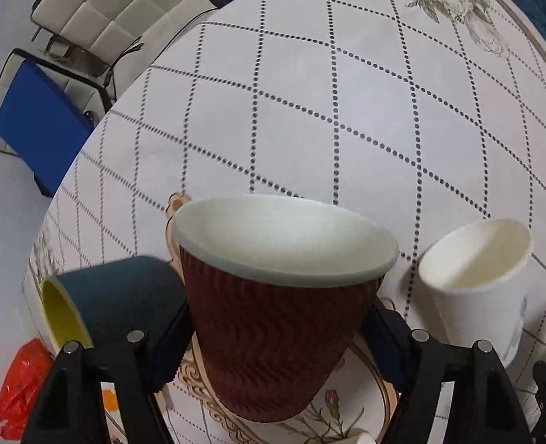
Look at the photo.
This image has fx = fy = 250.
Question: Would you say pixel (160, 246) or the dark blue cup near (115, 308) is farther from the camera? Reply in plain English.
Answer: Out of pixel (160, 246) and the dark blue cup near (115, 308), the one further from the camera is pixel (160, 246).

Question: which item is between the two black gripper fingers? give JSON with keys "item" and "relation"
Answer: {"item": "dark red cup with a white interior", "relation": "between the gripper fingers"}

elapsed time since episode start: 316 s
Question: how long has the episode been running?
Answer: 316 s

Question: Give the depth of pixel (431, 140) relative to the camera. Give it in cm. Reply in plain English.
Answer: From where the picture was taken, pixel (431, 140) is about 13.7 centimetres away.

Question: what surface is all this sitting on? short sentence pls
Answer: A table with a white patterned cover that has dark dotted grid lines and floral designs.

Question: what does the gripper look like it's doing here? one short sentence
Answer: It seems to be grasping or releasing a cup on a table.

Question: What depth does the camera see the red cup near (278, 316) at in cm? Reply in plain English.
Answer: The red cup near (278, 316) has a depth from the camera of 6.7 centimetres.

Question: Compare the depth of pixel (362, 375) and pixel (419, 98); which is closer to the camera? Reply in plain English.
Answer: Looking at pixel (362, 375) and pixel (419, 98), the camera sits closer to pixel (419, 98).

